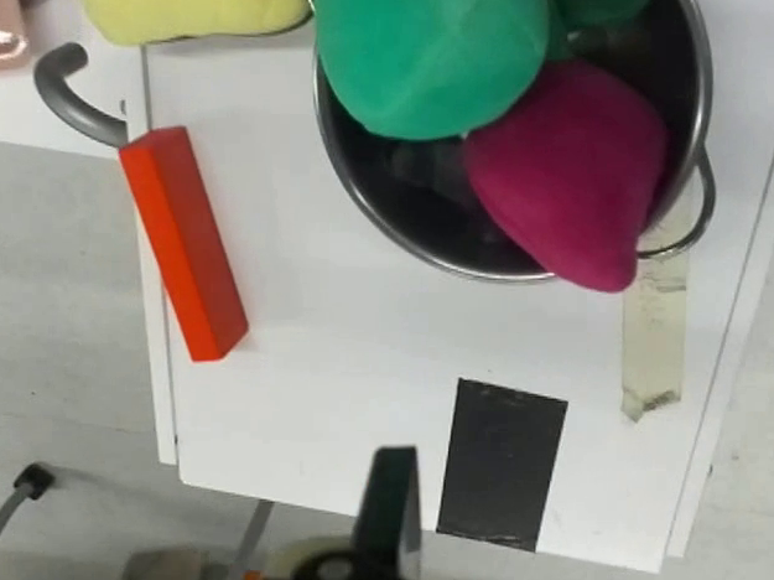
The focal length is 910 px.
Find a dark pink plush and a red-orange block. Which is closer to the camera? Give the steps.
Dark pink plush: at (570, 166), depth ~ 26.2 cm
Red-orange block: at (187, 244), depth ~ 35.1 cm
Compare the depths: 26.2 < 35.1
Closer to the camera: dark pink plush
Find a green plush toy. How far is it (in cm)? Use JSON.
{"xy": [434, 35], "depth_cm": 22.5}
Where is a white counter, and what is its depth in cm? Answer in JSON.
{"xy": [323, 408], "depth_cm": 40.9}
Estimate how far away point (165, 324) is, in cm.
39.9
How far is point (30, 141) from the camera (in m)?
0.771
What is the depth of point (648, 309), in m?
0.358
